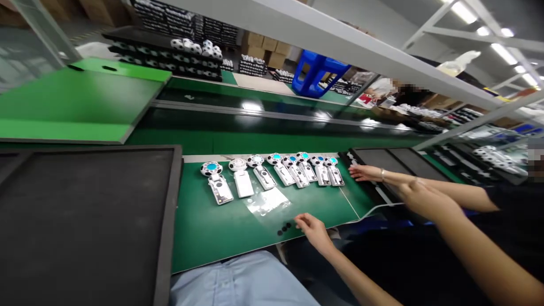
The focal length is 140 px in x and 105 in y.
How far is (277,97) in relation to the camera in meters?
1.060

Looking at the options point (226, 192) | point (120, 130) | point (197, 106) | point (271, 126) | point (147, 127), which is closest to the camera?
point (226, 192)

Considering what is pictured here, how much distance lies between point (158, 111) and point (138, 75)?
26.2 centimetres

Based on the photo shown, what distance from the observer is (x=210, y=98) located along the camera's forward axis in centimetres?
116.0

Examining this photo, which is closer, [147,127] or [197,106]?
[147,127]

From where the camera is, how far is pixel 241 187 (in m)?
0.442

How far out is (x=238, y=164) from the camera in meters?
0.475

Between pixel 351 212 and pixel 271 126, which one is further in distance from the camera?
pixel 271 126

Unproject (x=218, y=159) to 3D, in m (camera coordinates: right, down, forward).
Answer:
(-0.197, 0.029, 0.515)

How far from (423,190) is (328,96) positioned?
159.5 centimetres

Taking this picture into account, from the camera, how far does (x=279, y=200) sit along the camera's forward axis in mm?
473

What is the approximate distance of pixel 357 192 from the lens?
615 mm

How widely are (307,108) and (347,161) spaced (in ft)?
2.592

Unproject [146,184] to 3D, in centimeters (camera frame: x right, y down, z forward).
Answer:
(-29.4, 9.6, 33.1)

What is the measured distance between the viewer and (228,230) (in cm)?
38.3

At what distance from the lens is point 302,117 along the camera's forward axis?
47.83 inches

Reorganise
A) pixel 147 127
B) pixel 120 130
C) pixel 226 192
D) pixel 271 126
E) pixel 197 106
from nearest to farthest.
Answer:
1. pixel 226 192
2. pixel 120 130
3. pixel 147 127
4. pixel 197 106
5. pixel 271 126

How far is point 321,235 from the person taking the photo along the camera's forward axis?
33.5 cm

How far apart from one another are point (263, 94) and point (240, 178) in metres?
0.916

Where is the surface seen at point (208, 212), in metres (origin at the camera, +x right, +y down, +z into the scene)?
(-0.178, 0.219, 0.396)

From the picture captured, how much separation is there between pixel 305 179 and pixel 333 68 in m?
1.145

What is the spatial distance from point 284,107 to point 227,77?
54.8 cm
